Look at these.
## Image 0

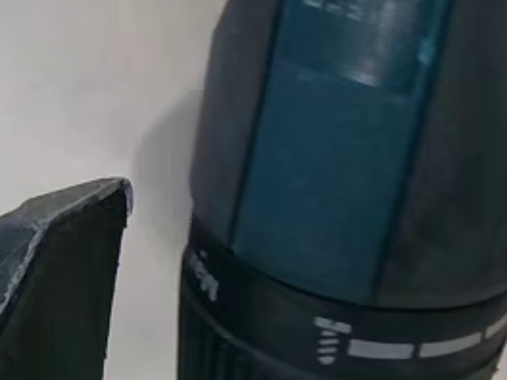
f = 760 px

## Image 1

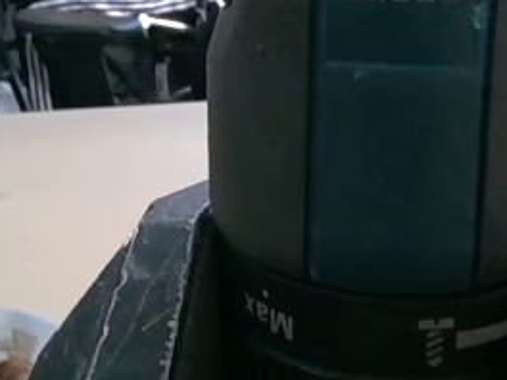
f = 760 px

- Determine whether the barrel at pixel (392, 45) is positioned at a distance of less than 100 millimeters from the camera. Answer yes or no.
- Yes
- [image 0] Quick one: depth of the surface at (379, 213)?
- 75 millimeters
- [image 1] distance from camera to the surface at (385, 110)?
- 63 millimeters
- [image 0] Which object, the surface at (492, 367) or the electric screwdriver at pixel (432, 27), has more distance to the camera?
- The surface at (492, 367)
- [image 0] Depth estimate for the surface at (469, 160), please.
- 73 millimeters
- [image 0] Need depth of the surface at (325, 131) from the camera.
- 73 millimeters
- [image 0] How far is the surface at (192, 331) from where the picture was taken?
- 91 millimeters
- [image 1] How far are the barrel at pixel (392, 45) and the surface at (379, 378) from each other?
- 32 millimeters
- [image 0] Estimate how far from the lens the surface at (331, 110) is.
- 72 millimeters
